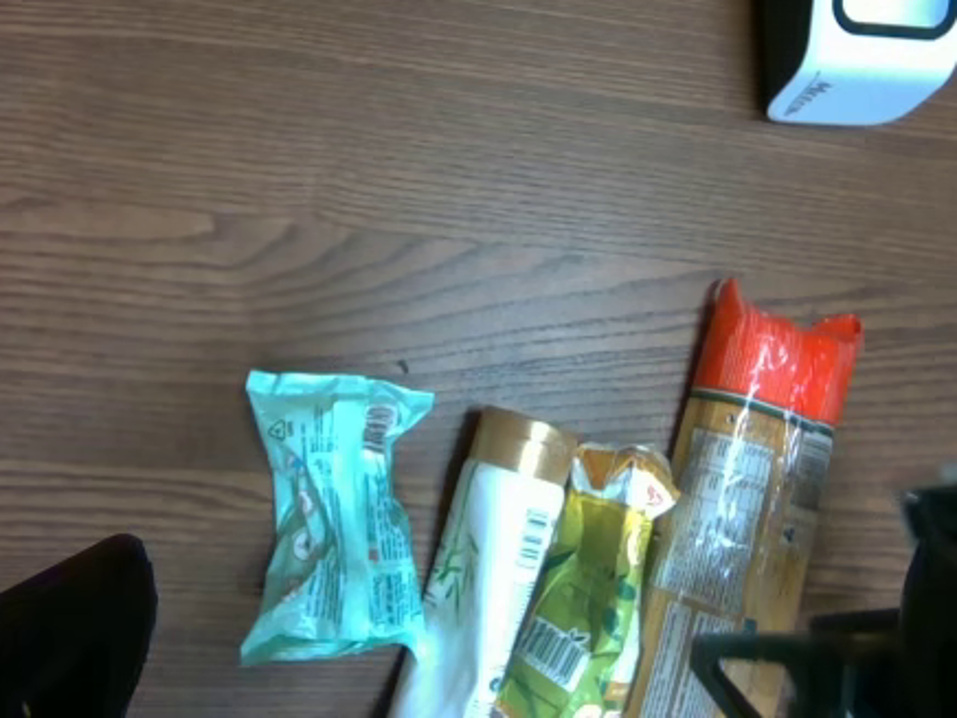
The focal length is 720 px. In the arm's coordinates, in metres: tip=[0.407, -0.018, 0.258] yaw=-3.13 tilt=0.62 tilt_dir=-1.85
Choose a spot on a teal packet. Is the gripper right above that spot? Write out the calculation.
Teal packet: at (350, 571)
Spot straight below the gripper: (405, 463)
Error right in the picture ≈ -0.025 m
Error up in the picture ≈ -0.044 m
Picture right, in the arm's axes = (cos(yaw), sin(yaw)) = (cos(-3.13), sin(-3.13)) = (-1.000, -0.012)
Picture up, in the arm's axes = (-sin(yaw), cos(yaw)) = (0.012, -1.000)
Move = error right · picture right + error up · picture up = -0.025 · (-1.000, -0.012) + (-0.044) · (0.012, -1.000) = (0.024, 0.044) m
Target = tip + move = (0.407, -0.018) + (0.024, 0.044) = (0.431, 0.026) m
Length of the move = √(0.024² + 0.044²) = 0.050 m
Lined up (within 0.02 m)? 0.050 ≥ 0.02, so no
